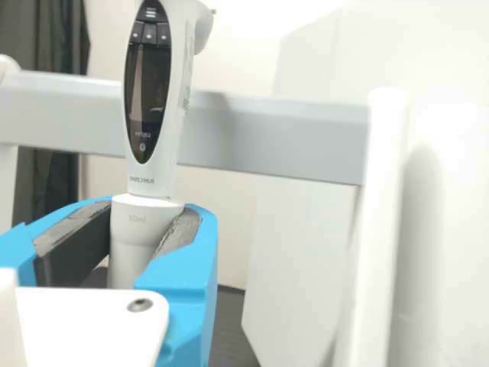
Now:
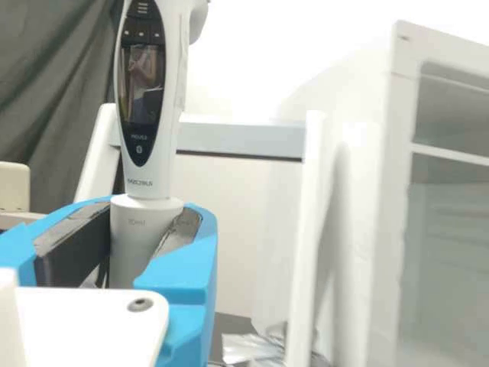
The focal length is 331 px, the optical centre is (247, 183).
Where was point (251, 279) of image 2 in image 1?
[236, 236]
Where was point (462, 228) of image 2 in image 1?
out of view
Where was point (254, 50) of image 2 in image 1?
out of view
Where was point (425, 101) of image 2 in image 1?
out of view
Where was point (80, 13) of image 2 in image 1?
out of view
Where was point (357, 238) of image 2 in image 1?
[453, 338]
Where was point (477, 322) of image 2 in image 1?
out of view
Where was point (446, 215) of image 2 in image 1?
out of view
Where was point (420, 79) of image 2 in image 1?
out of view
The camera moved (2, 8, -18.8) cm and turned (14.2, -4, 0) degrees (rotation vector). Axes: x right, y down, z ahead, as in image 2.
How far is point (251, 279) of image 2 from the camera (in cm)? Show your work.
In image 1: (236, 236)
Lens distortion: small
With the camera's turn undone = (236, 236) rotated by (-14.2, 4, 0) degrees = (259, 326)
Parallax in y = 326 − 279 = 47 px
Pixels from centre = 326 − 183 = 143 px
Depth = (focal length × move down − pixels from centre × move ahead) / parallax = (331 × 8 − 143 × (-18.8)) / 47 = (2648 − (-2688.4)) / 47 = 5336.4 / 47 = 113.5 cm
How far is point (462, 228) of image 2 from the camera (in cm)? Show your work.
In image 1: out of view, so can't triangulate
Estimated depth ≈ 56.8 cm
